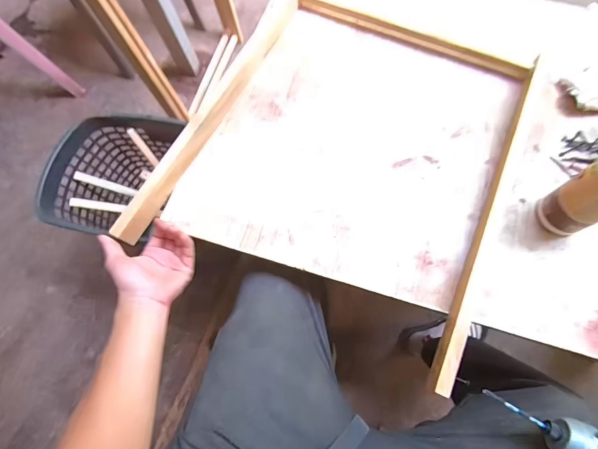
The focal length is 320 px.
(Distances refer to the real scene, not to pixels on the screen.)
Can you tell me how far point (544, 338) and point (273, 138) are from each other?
0.526 metres

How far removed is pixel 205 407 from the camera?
1.480ft

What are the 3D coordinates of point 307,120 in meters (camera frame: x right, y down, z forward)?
(0.018, -0.188, 0.586)

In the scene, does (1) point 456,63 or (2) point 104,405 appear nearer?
(2) point 104,405

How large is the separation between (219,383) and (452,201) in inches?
17.50

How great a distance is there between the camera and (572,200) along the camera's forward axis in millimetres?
407

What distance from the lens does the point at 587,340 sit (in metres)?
0.412

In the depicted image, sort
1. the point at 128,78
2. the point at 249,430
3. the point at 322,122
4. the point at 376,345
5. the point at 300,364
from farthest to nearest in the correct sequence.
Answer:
the point at 128,78 > the point at 376,345 > the point at 322,122 > the point at 300,364 > the point at 249,430

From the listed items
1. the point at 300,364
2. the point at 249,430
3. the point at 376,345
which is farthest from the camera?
the point at 376,345

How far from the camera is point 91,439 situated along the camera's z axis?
32.7 centimetres

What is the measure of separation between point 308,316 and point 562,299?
1.245ft

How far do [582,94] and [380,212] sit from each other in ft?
1.425

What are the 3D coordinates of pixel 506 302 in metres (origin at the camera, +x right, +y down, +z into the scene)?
(0.303, 0.114, 0.441)

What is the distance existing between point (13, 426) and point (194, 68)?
1.334 metres

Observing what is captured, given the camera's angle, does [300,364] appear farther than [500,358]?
No

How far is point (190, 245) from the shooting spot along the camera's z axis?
0.476 metres

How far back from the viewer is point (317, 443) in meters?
0.412

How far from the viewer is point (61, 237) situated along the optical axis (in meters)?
1.172

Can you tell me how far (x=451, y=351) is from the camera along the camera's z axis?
0.384 m

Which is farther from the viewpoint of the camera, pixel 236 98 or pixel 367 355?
pixel 367 355

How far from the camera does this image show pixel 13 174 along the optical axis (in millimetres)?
1334

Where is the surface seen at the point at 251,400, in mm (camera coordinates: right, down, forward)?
(-62, 237, 433)

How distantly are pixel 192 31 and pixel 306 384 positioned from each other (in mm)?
1558
